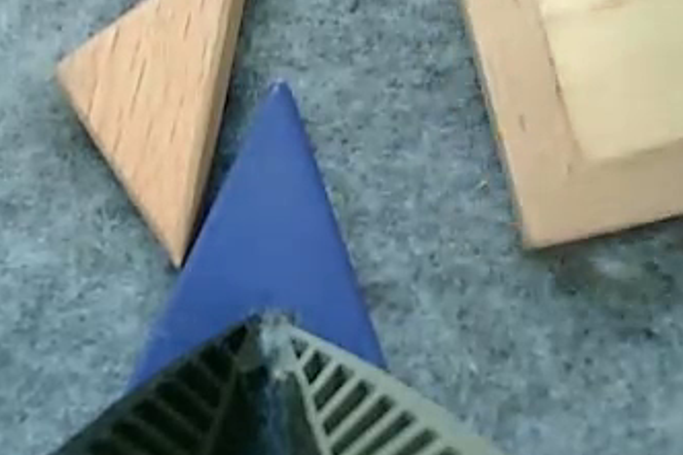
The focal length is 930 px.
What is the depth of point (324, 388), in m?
0.111
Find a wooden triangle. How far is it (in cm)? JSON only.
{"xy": [145, 83], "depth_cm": 13.1}
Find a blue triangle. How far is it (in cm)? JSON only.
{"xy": [268, 252], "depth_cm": 12.8}
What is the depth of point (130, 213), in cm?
14.0
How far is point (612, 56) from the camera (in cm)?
12.9
